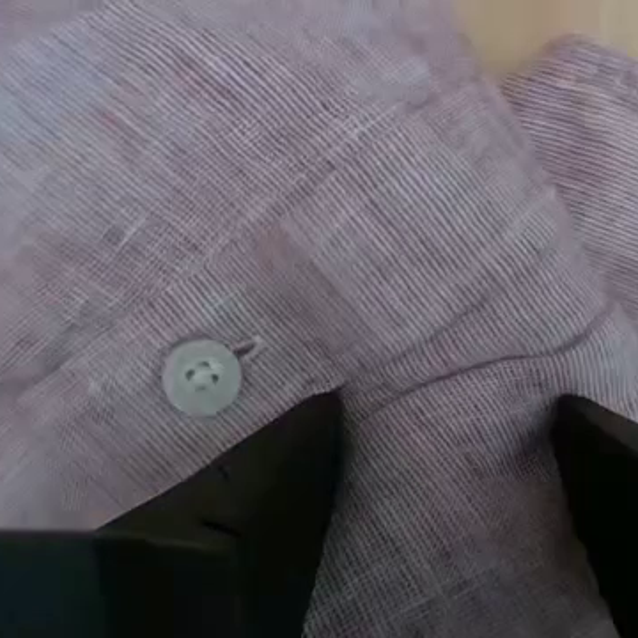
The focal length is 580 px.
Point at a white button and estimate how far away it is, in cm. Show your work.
Location: (201, 365)
Endpoints: (162, 378), (241, 378)
Span in pixels = 241 - 162 = 79 px
Physical span ≈ 1.5 cm
Distance from the camera = focal length * physical span / span in pixels = 580 * 1.5 / 79 = 11.0 cm
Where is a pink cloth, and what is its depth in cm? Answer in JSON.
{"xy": [233, 171], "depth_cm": 10.6}
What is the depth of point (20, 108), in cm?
11.0
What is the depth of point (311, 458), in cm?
8.5
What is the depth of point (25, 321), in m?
0.112
